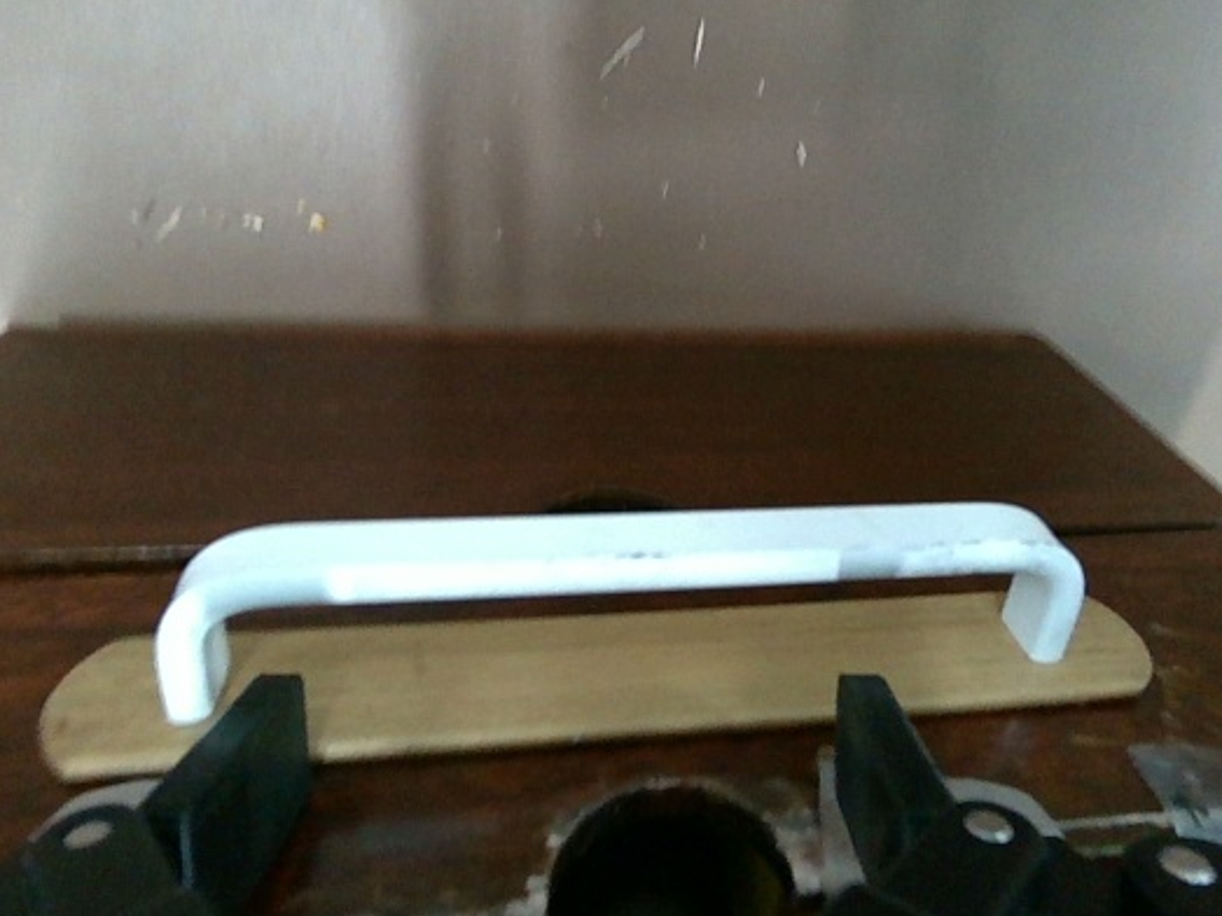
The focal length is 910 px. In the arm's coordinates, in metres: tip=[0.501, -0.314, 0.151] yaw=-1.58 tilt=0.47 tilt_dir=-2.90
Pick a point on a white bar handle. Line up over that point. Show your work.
White bar handle: at (620, 561)
Going straight down, the gripper lands at: (567, 714)
Gap right in the picture ≈ 0.011 m
Gap up in the picture ≈ 0.032 m
Picture right, in the arm's axes = (cos(yaw), sin(yaw)) = (cos(-1.58), sin(-1.58)) = (-0.009, -1.000)
Picture up, in the arm's axes = (-sin(yaw), cos(yaw)) = (1.000, -0.009)
Move = gap right * picture right + gap up * picture up = 0.011 * (-0.009, -1.000) + 0.032 * (1.000, -0.009) = (0.032, -0.011) m
Goal = tip + move = (0.501, -0.314) + (0.032, -0.011) = (0.533, -0.325) m
Length of the move = sqrt(0.032^2 + (-0.011)^2) = 0.034 m
Already lined up (within 0.02 m)? 0.034 >= 0.02, so no
